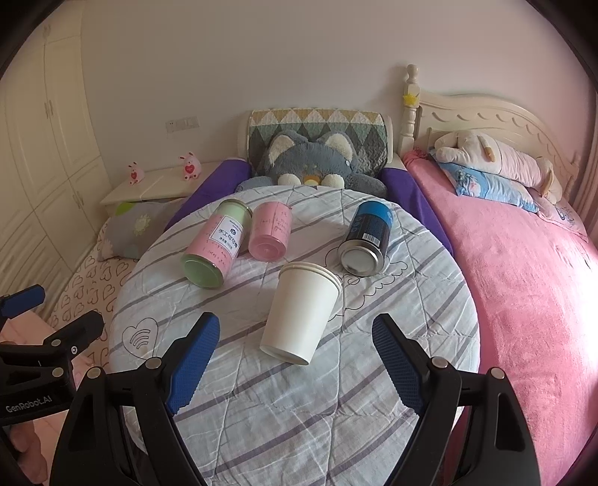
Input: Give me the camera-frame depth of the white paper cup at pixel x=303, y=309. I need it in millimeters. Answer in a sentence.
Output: From the look of it, the white paper cup at pixel x=303, y=309 is 217 mm from the camera.
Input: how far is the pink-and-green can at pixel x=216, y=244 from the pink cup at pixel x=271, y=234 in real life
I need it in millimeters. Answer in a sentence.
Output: A straight line from the pink cup at pixel x=271, y=234 to the pink-and-green can at pixel x=216, y=244 would be 74 mm long.
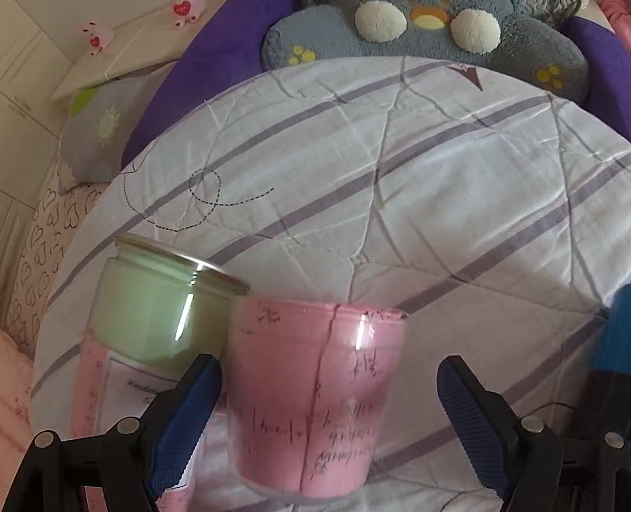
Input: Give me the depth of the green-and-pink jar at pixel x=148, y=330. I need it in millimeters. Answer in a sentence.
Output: From the look of it, the green-and-pink jar at pixel x=148, y=330 is 103 mm from the camera.
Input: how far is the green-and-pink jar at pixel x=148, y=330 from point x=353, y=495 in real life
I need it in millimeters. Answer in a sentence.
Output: A straight line from point x=353, y=495 to the green-and-pink jar at pixel x=148, y=330 would be 115 mm long.
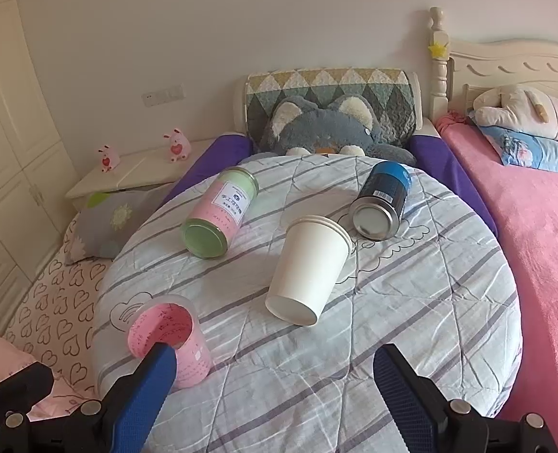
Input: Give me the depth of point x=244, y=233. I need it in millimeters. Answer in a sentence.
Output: From the look of it, point x=244, y=233 is 409 mm from the camera.
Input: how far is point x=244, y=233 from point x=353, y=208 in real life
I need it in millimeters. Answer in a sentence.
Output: A straight line from point x=353, y=208 to point x=244, y=233 would be 152 mm long.
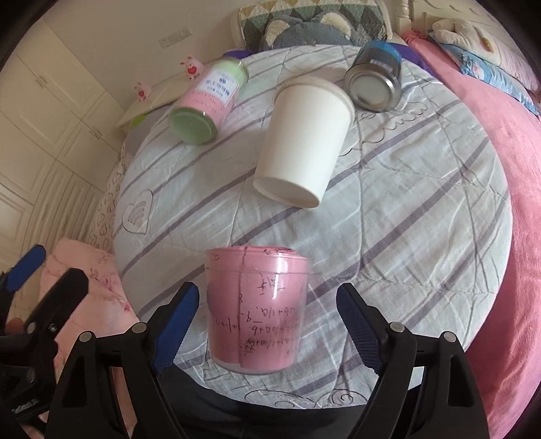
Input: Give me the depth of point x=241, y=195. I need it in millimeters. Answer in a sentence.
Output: From the look of it, point x=241, y=195 is 192 mm from the camera.
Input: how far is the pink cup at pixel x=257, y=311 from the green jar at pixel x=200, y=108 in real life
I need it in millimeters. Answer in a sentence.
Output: A straight line from the green jar at pixel x=200, y=108 to the pink cup at pixel x=257, y=311 would be 207 mm long.
